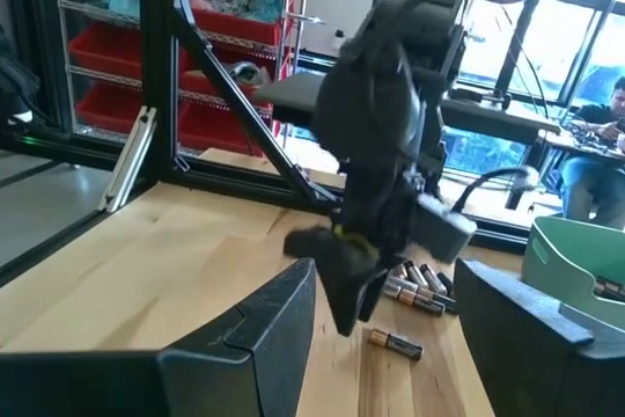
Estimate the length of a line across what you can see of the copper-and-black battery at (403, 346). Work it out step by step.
Real size ~ 4.9 cm
Opposite edges: (371, 333), (421, 354)
Apparent size = sqrt((421 - 371)**2 + (354 - 333)**2) = 54 px
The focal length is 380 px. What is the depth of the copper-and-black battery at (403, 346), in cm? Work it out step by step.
Depth = focal length * real size / apparent size = 380 * 4.9 / 54 = 34.5 cm
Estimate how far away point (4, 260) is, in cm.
34.6
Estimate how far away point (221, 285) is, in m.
0.38
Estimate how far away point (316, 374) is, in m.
0.30
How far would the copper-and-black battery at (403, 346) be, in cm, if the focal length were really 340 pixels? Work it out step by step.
Depth = focal length * real size / apparent size = 340 * 4.9 / 54 = 30.9 cm
